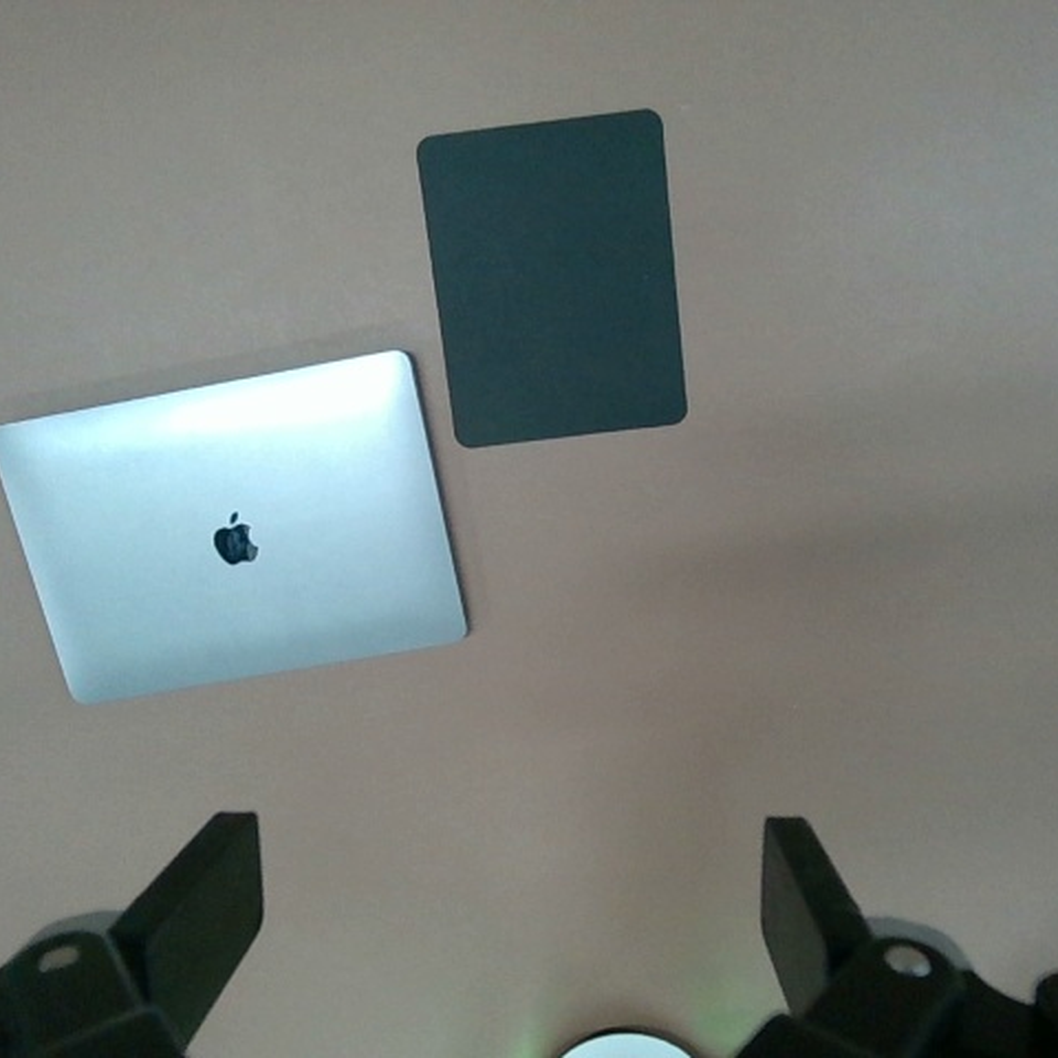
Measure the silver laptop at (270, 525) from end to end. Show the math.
Real span: about 30.5 cm
Edges: (31, 571), (438, 493)
Apparent span = sqrt((438 - 31)^2 + (571 - 493)^2) = 414 px
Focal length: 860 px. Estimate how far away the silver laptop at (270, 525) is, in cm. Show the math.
Distance = focal length * real span / apparent span = 860 * 30.5 / 414 = 63.4 cm
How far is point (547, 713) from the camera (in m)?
0.650
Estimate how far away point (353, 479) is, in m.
0.604
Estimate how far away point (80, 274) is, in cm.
58.1
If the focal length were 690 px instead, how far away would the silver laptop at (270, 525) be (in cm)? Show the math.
Distance = focal length * real span / apparent span = 690 * 30.5 / 414 = 50.8 cm
